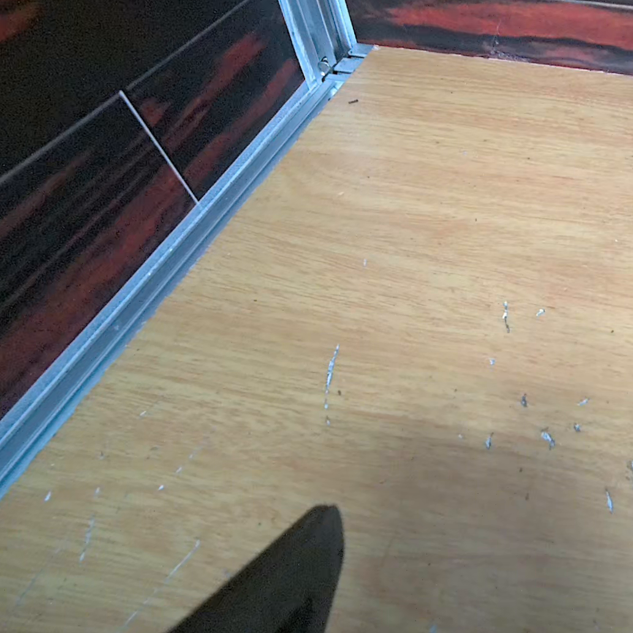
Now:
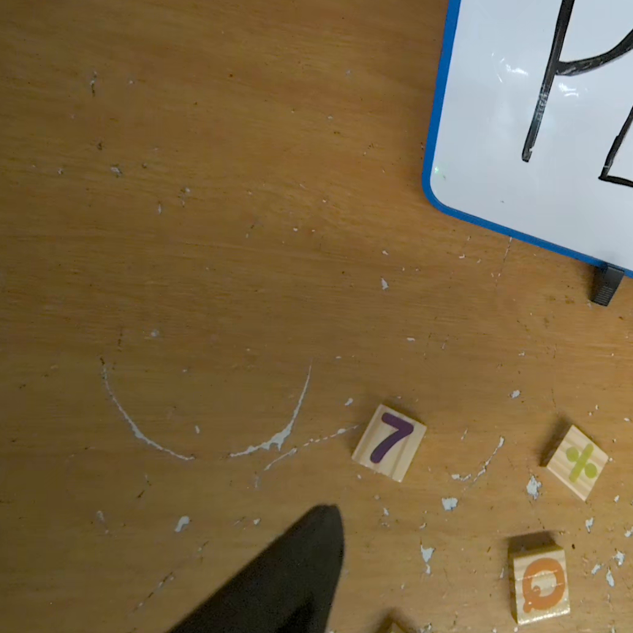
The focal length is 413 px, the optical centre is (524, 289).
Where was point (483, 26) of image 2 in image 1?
out of view
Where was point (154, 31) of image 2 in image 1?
[564, 256]
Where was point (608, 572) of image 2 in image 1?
out of view
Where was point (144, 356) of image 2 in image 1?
out of view
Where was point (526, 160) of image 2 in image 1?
out of view
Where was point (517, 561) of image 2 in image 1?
out of view
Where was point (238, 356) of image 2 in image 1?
out of view
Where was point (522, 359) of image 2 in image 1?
out of view
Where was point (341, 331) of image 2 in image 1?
out of view
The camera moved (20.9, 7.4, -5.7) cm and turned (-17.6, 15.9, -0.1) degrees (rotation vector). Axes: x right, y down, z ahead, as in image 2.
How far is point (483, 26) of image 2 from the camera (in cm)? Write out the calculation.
Same point in image 1: out of view, so can't triangulate
Estimated depth ≈ 21.5 cm
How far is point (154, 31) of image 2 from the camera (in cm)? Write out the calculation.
Same point in image 1: (564, 256)
Lens distortion: small, but non-square pixels can throw off triangulation
Estimated depth ≈ 27.8 cm
